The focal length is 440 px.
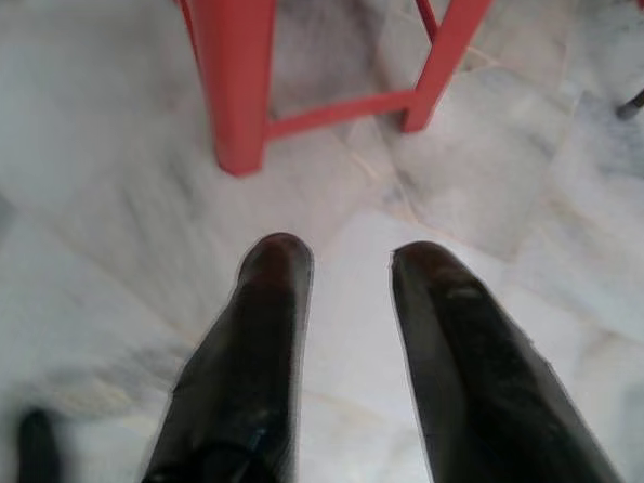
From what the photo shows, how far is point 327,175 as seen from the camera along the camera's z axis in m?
0.65

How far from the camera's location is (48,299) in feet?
1.93

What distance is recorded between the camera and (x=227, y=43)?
1.127 ft

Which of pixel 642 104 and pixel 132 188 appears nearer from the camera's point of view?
pixel 132 188

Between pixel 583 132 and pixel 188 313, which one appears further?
pixel 583 132

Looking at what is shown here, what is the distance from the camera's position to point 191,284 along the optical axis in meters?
0.61

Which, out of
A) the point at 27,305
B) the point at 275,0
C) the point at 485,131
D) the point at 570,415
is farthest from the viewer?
the point at 485,131

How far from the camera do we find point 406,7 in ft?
2.24

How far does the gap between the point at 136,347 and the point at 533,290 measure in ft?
1.95

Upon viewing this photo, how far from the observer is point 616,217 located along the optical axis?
73.7cm

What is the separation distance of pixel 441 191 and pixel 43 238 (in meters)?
0.56

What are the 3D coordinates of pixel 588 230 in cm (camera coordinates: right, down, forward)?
(44.4, -1.9, 72.2)

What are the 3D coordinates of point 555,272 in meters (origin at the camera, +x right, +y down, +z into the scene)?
(0.378, 0.050, 0.703)

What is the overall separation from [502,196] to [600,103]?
270mm

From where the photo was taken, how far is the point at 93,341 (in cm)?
59.0

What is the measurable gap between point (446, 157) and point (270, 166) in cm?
27.2

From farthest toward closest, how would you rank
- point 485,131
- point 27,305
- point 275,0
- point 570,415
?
point 485,131 > point 27,305 > point 275,0 > point 570,415

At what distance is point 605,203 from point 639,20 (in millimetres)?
354

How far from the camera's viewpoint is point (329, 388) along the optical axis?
2.068ft

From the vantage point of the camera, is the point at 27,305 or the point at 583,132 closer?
the point at 27,305

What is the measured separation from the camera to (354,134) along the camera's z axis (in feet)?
2.15

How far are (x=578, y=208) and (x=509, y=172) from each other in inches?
5.56

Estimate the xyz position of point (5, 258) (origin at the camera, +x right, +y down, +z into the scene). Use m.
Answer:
(-0.415, 0.022, 0.585)
